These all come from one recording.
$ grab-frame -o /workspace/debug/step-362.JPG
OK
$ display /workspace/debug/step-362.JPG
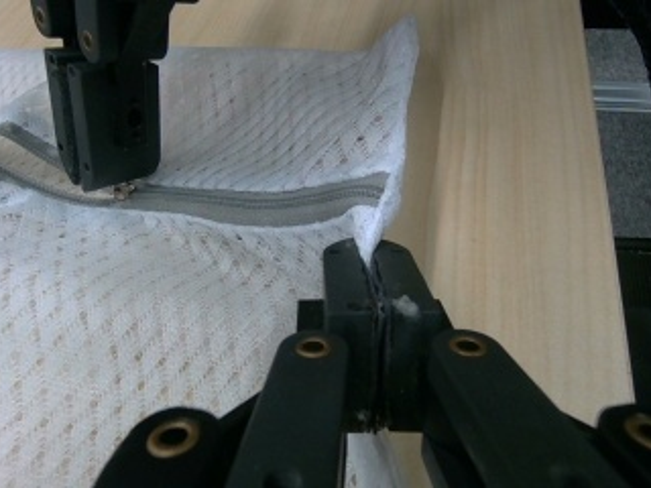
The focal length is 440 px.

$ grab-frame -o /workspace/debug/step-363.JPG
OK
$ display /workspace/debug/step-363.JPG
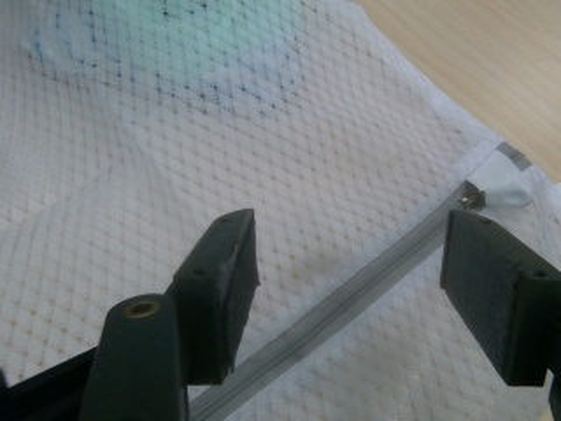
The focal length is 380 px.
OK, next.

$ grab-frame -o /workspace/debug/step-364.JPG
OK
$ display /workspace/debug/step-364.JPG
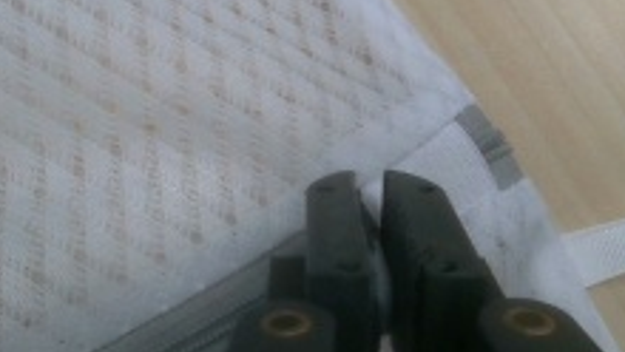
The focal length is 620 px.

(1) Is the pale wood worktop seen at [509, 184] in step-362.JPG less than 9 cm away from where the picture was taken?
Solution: No.
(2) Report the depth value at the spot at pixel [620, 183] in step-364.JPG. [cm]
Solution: Around 13.9 cm.
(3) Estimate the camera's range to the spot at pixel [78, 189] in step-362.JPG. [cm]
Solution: Around 16.5 cm.
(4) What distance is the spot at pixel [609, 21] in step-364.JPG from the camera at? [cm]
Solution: Around 14.8 cm.
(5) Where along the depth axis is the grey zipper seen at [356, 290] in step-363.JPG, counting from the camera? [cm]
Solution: Around 16.1 cm.
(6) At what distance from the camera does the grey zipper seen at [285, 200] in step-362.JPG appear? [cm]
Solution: Around 15.2 cm.
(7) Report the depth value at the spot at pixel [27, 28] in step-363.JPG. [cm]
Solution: Around 21.5 cm.
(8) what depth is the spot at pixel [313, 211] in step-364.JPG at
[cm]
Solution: Around 8.9 cm.
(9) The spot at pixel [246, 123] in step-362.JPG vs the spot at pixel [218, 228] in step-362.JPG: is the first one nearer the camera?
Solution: No.
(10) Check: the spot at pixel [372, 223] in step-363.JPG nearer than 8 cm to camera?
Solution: No.
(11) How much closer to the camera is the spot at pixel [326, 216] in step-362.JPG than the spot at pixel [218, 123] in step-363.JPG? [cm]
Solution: 5.4 cm.
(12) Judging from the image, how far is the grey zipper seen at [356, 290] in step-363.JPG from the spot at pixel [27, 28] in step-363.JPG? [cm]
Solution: Around 21.9 cm.
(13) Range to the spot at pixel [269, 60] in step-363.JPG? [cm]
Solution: Around 19.8 cm.
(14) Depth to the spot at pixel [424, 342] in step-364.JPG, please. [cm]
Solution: Around 7.3 cm.
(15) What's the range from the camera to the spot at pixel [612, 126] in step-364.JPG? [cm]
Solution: Around 14.2 cm.
